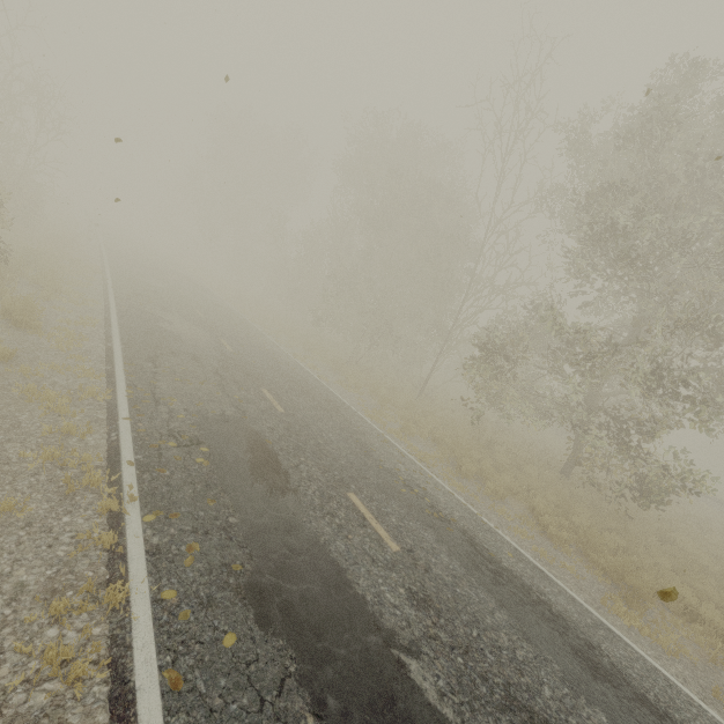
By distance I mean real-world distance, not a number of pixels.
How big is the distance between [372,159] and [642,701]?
3102 cm

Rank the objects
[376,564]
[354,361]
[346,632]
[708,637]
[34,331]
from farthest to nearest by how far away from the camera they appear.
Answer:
1. [354,361]
2. [34,331]
3. [708,637]
4. [376,564]
5. [346,632]

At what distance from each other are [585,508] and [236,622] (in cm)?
1281

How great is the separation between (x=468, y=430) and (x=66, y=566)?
1525 centimetres

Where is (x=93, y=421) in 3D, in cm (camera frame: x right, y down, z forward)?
(-471, 104, 649)

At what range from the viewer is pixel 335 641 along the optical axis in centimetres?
402

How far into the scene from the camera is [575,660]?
17.0ft

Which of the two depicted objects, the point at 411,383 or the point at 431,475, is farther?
the point at 411,383

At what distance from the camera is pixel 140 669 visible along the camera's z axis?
3.15 metres

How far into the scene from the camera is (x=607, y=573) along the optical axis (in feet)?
28.2

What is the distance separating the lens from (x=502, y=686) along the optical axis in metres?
4.27

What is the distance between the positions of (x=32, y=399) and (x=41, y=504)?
2.80 metres

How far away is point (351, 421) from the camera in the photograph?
37.8 feet

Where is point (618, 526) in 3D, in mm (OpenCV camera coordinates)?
(8307, 5345, 12015)

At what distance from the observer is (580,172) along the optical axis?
50.7 feet

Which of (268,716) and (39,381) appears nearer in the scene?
(268,716)

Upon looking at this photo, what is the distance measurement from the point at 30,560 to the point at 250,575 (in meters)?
2.23

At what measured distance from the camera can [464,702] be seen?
390 centimetres

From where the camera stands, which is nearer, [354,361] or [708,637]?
[708,637]

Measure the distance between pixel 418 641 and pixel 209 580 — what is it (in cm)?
255

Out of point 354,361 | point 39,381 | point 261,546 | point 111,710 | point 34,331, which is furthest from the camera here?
point 354,361

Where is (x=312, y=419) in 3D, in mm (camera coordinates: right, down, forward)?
(-1355, 1581, 10216)
